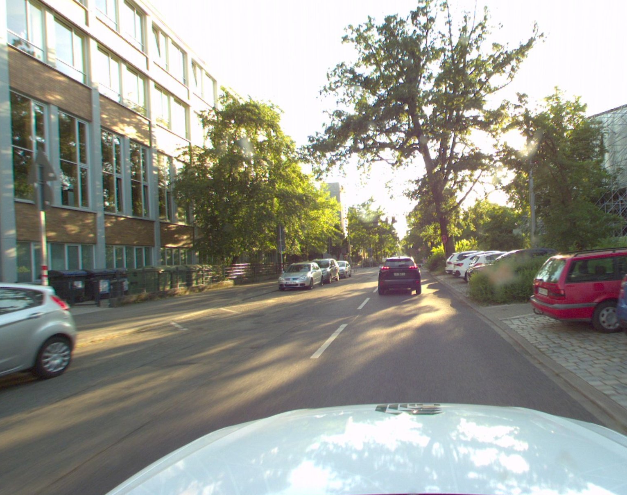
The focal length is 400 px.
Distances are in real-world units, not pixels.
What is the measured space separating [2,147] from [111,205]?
623 cm

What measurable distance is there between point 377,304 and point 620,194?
38018 mm

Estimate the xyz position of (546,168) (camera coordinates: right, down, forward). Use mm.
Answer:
(11100, -3747, 17075)

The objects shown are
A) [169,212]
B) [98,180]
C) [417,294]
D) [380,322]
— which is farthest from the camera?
[169,212]

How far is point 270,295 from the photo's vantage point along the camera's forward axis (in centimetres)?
1944

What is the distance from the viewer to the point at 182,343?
8761 millimetres

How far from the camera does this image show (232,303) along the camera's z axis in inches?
667

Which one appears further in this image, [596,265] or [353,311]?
[353,311]

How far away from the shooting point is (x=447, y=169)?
26.2 metres

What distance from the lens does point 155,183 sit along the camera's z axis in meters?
27.4

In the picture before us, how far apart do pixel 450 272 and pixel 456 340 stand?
18.3 meters

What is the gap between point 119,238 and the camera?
24260 millimetres

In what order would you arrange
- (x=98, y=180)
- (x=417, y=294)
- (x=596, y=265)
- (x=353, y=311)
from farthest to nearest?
1. (x=98, y=180)
2. (x=417, y=294)
3. (x=353, y=311)
4. (x=596, y=265)

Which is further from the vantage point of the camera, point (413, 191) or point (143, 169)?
point (413, 191)

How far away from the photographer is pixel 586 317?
6268mm

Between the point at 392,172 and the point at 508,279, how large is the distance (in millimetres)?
21138

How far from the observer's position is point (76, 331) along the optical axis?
23.9 feet

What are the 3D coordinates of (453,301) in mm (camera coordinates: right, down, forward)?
(4796, 1834, 12868)

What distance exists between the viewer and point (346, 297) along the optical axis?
50.7ft

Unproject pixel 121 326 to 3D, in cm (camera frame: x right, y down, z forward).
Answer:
(-496, 213, 1218)

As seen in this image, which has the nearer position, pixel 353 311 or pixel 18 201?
pixel 353 311

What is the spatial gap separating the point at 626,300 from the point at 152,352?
8095 millimetres

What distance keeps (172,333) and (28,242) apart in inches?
485
